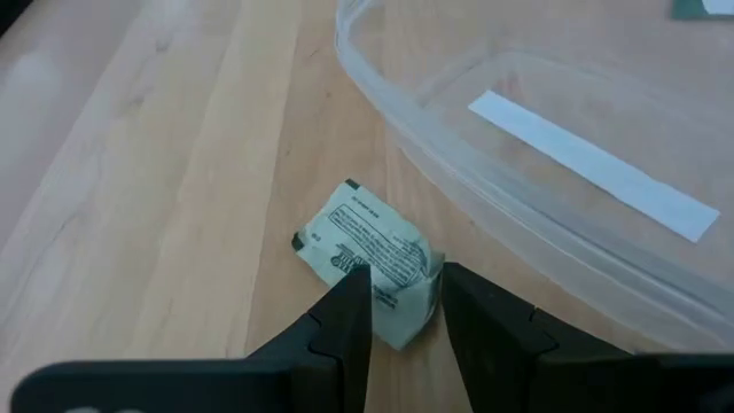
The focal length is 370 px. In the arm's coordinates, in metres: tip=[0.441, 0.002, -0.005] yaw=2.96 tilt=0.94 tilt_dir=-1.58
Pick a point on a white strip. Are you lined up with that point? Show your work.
White strip: at (646, 194)
Spot straight below the gripper: (404, 276)
Gap right in the image ≈ 0.073 m
Gap up in the image ≈ 0.019 m
Image right, in the arm's axes = (cos(yaw), sin(yaw)) = (cos(2.96), sin(2.96)) = (-0.984, 0.181)
Image up, in the arm's axes = (-sin(yaw), cos(yaw)) = (-0.181, -0.984)
Move = gap right · image right + gap up · image up = 0.073 · (-0.984, 0.181) + 0.019 · (-0.181, -0.984) = (-0.075, -0.005) m
New position = tip + move = (0.441, 0.002) + (-0.075, -0.005) = (0.366, -0.003) m
Distance to move = √((-0.075)² + (-0.005)²) = 0.075 m
Lined up (within 0.02 m)? 0.075 ≥ 0.02, so no
